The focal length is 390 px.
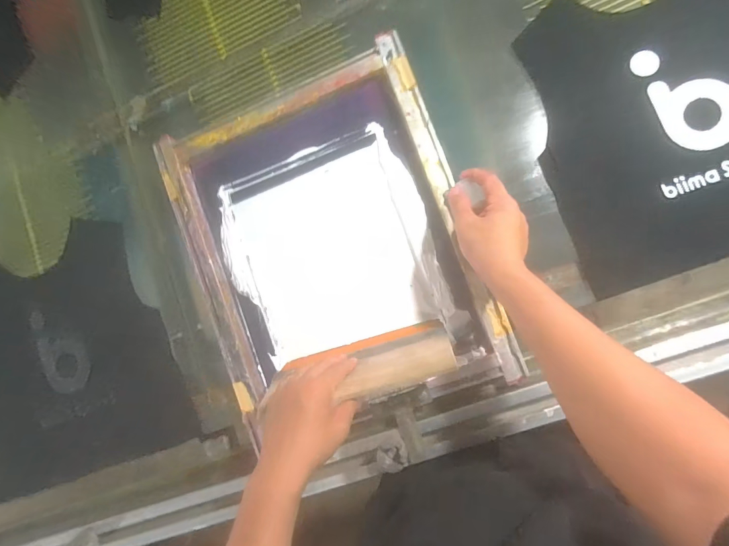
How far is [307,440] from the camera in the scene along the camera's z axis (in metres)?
0.400

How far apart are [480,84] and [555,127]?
0.412 ft

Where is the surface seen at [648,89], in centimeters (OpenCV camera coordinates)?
(38.0, -24.6, 52.8)

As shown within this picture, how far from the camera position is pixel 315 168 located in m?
0.595

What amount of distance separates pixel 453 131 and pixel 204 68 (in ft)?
1.412

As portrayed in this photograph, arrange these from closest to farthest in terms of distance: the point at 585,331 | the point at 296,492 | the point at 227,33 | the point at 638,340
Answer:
the point at 585,331, the point at 296,492, the point at 638,340, the point at 227,33

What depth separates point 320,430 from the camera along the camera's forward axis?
411 mm

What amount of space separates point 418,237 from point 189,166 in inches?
14.44

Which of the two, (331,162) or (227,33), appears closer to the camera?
(331,162)

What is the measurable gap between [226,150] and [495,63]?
0.417 meters

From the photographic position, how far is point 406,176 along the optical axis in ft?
1.850

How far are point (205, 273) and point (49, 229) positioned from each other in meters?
0.395

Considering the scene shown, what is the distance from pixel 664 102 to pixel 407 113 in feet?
1.119

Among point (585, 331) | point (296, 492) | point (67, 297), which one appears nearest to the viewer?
point (585, 331)

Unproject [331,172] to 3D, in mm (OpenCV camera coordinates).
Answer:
(-50, -151, 589)

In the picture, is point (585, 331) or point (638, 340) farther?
point (638, 340)

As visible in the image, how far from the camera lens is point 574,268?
1.777ft

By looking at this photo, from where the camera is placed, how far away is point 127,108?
0.682 metres

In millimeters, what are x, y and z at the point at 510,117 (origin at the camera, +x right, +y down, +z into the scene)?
(211, -226, 571)

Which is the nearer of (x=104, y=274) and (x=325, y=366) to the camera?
(x=325, y=366)

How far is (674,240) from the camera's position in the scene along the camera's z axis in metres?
0.525

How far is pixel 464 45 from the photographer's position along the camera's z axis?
0.585 meters

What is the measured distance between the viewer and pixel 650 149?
0.521 metres
